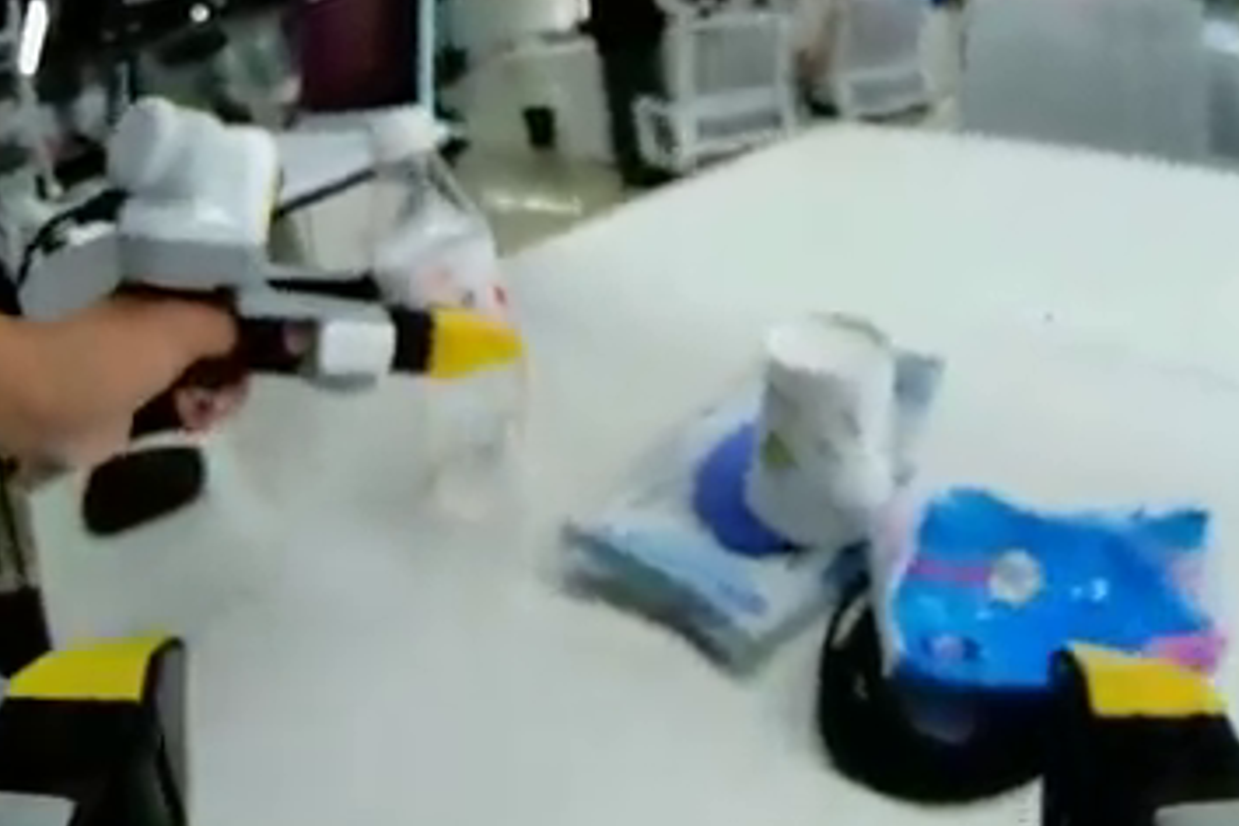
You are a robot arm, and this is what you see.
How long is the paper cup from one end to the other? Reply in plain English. Maybe 0.097 m.
